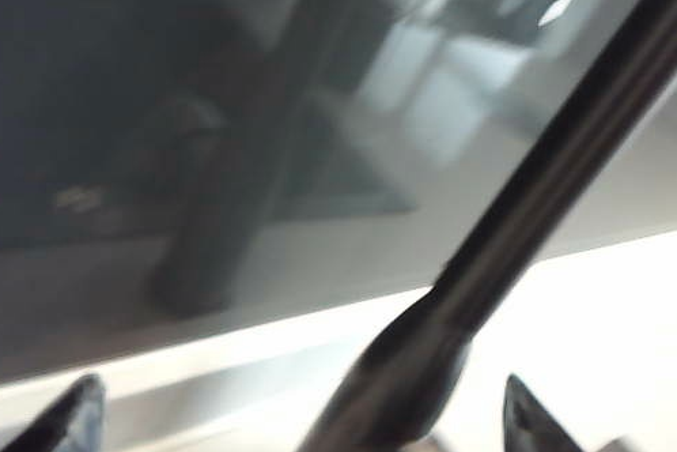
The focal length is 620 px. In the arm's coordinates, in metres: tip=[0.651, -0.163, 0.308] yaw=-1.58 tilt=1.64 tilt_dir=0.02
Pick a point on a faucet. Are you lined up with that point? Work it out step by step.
Faucet: at (568, 150)
Where the gripper would land if lowered vertically: below the picture
Error right in the picture ≈ 0.067 m
Error up in the picture ≈ 0.102 m
Picture right, in the arm's axes = (cos(yaw), sin(yaw)) = (cos(-1.58), sin(-1.58)) = (-0.009, -1.000)
Picture up, in the arm's axes = (-sin(yaw), cos(yaw)) = (1.000, -0.009)
Move = error right * picture right + error up * picture up = 0.067 * (-0.009, -1.000) + 0.102 * (1.000, -0.009) = (0.101, -0.068) m
Target = tip + move = (0.651, -0.163) + (0.101, -0.068) = (0.752, -0.231) m
Distance to move = sqrt(0.101^2 + (-0.068)^2) = 0.122 m
Lined up (within 0.02 m)? 0.122 >= 0.02, so no
